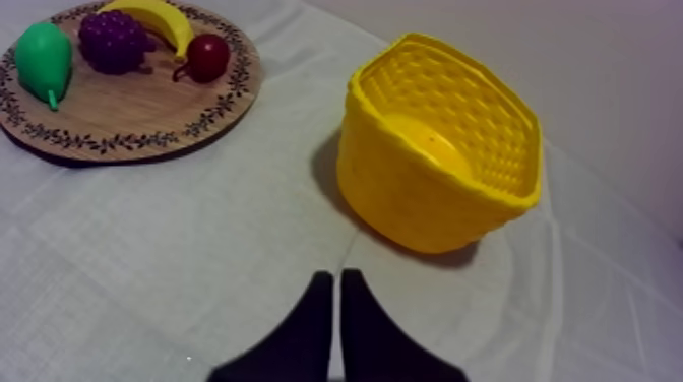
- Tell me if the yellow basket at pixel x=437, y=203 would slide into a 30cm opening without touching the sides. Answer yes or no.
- yes
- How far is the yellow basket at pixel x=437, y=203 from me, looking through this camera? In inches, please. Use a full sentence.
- The yellow basket at pixel x=437, y=203 lies at roughly 11.1in from the camera.
